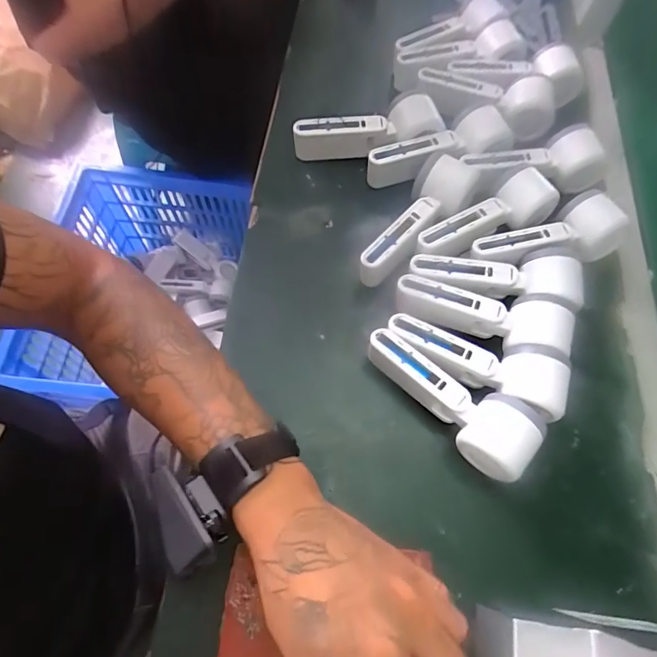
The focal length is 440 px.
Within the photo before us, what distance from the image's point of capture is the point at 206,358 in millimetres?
321

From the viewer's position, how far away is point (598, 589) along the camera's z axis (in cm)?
33.6

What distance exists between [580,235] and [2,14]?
1.405 metres

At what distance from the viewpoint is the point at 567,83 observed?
21.32 inches

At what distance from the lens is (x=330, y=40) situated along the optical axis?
0.688 metres

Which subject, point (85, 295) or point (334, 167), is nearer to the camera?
point (85, 295)

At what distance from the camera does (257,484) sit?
27.0 centimetres

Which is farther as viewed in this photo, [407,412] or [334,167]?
[334,167]

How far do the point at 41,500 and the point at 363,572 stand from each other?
0.973ft

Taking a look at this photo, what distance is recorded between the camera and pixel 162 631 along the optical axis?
1.100 ft

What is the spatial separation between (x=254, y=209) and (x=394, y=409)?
25.9 centimetres

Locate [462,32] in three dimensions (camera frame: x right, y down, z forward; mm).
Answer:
(163, -355, 543)

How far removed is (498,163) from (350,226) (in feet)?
0.562

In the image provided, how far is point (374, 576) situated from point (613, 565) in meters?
0.237

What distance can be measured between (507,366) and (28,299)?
0.362m

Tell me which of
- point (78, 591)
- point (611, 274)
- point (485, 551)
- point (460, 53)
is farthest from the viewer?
point (460, 53)

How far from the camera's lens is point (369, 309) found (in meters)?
0.445

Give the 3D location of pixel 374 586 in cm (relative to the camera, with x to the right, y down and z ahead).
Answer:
(2.6, 14.6, 24.3)

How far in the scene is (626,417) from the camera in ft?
1.328

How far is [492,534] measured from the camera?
0.358m

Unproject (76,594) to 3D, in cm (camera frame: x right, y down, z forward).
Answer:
(-22.2, 23.6, 39.6)

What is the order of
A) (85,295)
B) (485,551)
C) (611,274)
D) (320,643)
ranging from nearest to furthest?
1. (320,643)
2. (85,295)
3. (485,551)
4. (611,274)

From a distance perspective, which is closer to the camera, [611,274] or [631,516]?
[631,516]
